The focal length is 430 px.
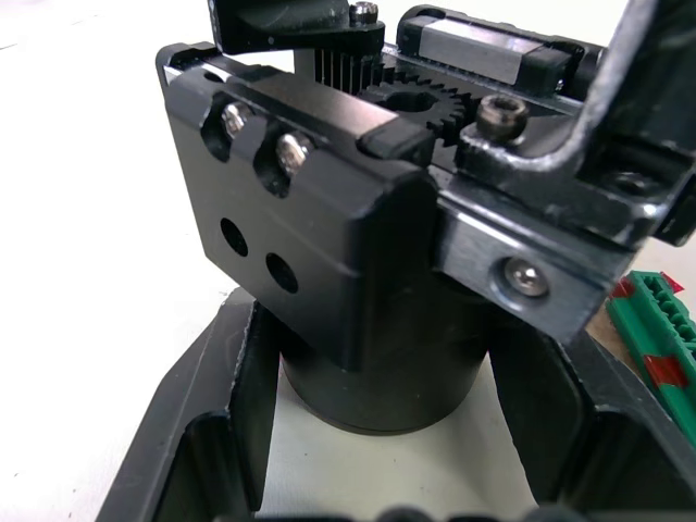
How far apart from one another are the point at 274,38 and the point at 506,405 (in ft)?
0.246

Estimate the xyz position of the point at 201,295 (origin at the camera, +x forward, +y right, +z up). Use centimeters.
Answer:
(11.3, -3.9, -0.9)

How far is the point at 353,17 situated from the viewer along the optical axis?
2.65 inches

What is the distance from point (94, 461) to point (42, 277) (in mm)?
56

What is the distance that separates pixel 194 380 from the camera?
62mm

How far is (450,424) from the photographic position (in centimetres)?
9.3

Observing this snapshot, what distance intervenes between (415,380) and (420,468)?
24 mm

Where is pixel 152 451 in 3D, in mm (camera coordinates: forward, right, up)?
(54, -25, -25)

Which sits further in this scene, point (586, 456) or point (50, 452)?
point (50, 452)

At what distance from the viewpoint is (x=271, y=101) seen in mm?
55

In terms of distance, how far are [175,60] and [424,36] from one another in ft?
0.130

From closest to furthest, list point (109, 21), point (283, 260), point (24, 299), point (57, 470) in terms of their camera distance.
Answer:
point (283, 260)
point (57, 470)
point (24, 299)
point (109, 21)

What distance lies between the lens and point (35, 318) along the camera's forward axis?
105mm

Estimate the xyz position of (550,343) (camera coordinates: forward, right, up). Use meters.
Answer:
(0.067, 0.031, -0.013)

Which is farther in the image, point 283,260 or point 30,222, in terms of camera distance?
point 30,222

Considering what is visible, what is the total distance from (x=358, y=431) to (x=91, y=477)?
2.03 inches

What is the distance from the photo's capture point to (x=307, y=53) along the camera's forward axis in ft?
0.224

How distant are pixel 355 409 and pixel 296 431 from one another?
18 mm

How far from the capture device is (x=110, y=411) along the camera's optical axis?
9.0 cm

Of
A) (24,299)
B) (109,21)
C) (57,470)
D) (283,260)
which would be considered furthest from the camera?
(109,21)

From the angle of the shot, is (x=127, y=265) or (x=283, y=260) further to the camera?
(x=127, y=265)

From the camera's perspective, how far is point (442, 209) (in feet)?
0.172

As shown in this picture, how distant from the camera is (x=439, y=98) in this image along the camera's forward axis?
0.064 metres
